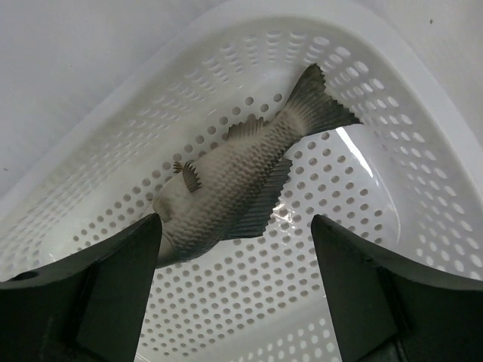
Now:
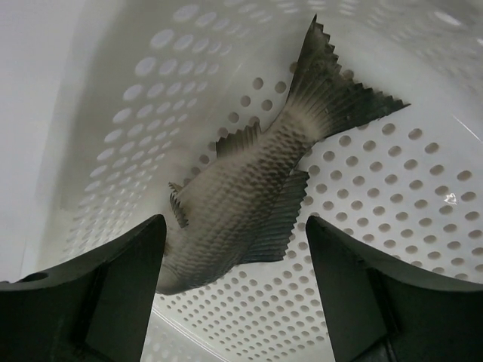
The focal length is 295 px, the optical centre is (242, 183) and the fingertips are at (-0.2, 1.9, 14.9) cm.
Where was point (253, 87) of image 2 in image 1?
[245, 102]
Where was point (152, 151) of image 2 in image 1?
[158, 128]
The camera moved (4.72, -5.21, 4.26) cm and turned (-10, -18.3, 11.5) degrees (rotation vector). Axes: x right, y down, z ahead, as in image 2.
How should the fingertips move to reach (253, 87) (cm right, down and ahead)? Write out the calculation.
Same point in image 1: (245, 102)
Lens distortion: small
With the camera's turn undone = (245, 102) rotated by (10, 18.3, -11.5) degrees = (322, 29)
Shift in x = 322 - 253 = 69 px
Pixels from centre = 322 - 242 = 80 px
Depth = (focal length × move right - pixels from centre × move ahead) / shift = (295 × 4.72 - 80 × 4.26) / 69 = (1392.4 - 340.8) / 69 = 1051.6 / 69 = 15.2 cm
Right of the camera = (x - centre x) × depth / focal length = (253 - 242) × 15.2 / 295 = 0.6 cm
Down from the camera = (y - centre y) × depth / focal length = (87 - 183) × 15.2 / 295 = -4.9 cm
From the fingertips = (right, down, depth) - fingertips = (0.6, -4.9, 15.2) - (-0.2, 1.9, 14.9) = (0.8, -6.8, 0.3) cm
Between the fingers? no
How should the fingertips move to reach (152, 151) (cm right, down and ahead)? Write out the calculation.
Same point in image 1: (158, 128)
Lens distortion: small
With the camera's turn undone = (158, 128) rotated by (10, 18.3, -11.5) degrees = (238, 85)
Shift in x = 238 - 152 = 86 px
Pixels from centre = 238 - 242 = -4 px
Depth = (focal length × move right - pixels from centre × move ahead) / shift = (295 × 4.72 - (-4) × 4.26) / 86 = (1392.4 - (-17.04)) / 86 = 1409.44 / 86 = 16.4 cm
Right of the camera = (x - centre x) × depth / focal length = (152 - 242) × 16.4 / 295 = -5.0 cm
Down from the camera = (y - centre y) × depth / focal length = (151 - 183) × 16.4 / 295 = -1.8 cm
From the fingertips = (right, down, depth) - fingertips = (-5.0, -1.8, 16.4) - (-0.2, 1.9, 14.9) = (-4.8, -3.7, 1.5) cm
Between the fingers? no
